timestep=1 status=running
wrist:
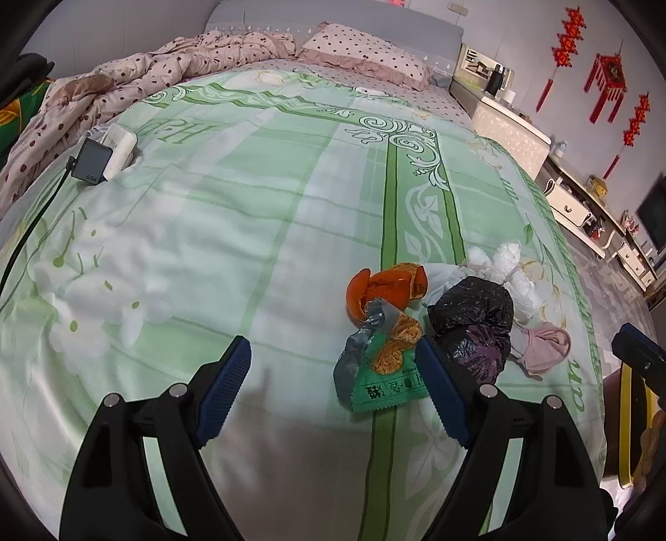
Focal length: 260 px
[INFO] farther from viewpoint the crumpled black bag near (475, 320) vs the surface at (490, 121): The surface at (490, 121)
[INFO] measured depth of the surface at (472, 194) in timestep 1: 336 mm
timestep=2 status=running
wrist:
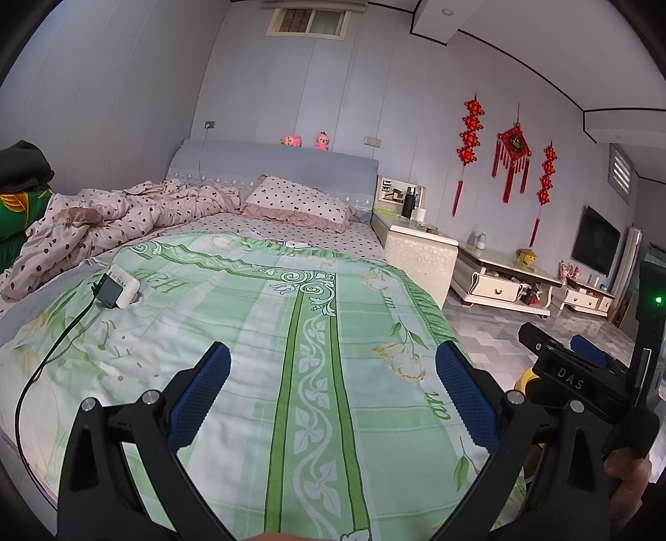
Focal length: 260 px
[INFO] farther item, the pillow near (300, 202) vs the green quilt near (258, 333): The pillow
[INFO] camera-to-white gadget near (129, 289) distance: 442 mm
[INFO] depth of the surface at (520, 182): 2274 mm
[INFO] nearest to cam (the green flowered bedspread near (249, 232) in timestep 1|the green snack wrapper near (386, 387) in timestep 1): The green snack wrapper
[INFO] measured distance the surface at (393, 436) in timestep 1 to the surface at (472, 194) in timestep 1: 344 mm
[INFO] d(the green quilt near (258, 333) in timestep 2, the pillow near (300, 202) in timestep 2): 1435 mm
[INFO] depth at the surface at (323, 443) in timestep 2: 258 mm
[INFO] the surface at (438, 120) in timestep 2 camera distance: 2127 mm
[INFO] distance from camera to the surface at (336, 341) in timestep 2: 493 mm
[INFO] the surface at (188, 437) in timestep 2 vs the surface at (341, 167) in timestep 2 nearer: The surface at (188, 437) in timestep 2
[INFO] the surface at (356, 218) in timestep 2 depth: 2093 mm
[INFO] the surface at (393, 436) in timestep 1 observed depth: 134 mm
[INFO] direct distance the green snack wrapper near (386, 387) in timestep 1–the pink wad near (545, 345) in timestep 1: 156 mm
